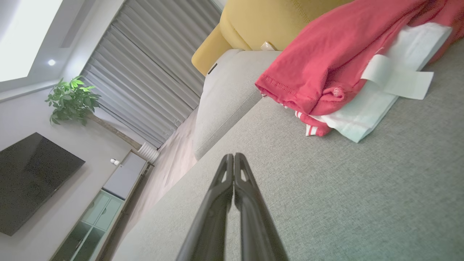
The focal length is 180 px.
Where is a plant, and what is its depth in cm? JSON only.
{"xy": [73, 98], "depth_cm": 278.2}
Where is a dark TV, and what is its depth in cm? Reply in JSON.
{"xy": [33, 181], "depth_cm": 190.8}
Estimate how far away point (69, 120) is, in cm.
291.2
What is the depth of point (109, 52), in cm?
329.7
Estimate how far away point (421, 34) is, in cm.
15.0
